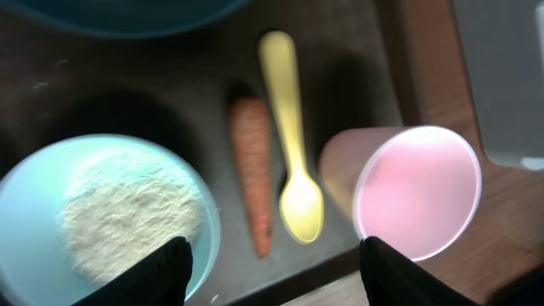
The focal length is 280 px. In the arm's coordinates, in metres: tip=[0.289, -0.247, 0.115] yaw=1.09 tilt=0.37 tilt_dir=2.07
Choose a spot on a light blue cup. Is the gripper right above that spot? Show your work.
Light blue cup: pixel (40, 283)
Spot straight below the gripper: (242, 180)
Offset right in the picture ≈ -0.124 m
Offset up in the picture ≈ -0.057 m
Picture right, in the arm's axes = (cos(yaw), sin(yaw)) = (cos(1.09), sin(1.09)) = (0.462, 0.887)
Picture up, in the arm's axes = (-sin(yaw), cos(yaw)) = (-0.887, 0.462)
Move = offset right × picture right + offset up × picture up = -0.124 × (0.462, 0.887) + (-0.057) × (-0.887, 0.462) = (-0.007, -0.136) m
Goal = tip + move = (0.289, -0.247) + (-0.007, -0.136) = (0.282, -0.383) m
Length of the move = √((-0.007)² + (-0.136)²) = 0.136 m
Lined up (within 0.02 m)? 0.136 ≥ 0.02, so no
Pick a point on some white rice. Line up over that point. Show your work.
White rice: pixel (133, 207)
Spot straight below the gripper: (242, 180)
Offset right in the picture ≈ -0.075 m
Offset up in the picture ≈ -0.019 m
Picture right, in the arm's axes = (cos(yaw), sin(yaw)) = (cos(1.09), sin(1.09)) = (0.462, 0.887)
Picture up, in the arm's axes = (-sin(yaw), cos(yaw)) = (-0.887, 0.462)
Move = offset right × picture right + offset up × picture up = -0.075 × (0.462, 0.887) + (-0.019) × (-0.887, 0.462) = (-0.018, -0.075) m
Goal = tip + move = (0.289, -0.247) + (-0.018, -0.075) = (0.271, -0.322) m
Length of the move = √((-0.018)² + (-0.075)²) = 0.077 m
Lined up to begin with (within 0.02 m)? 0.077 ≥ 0.02, so no
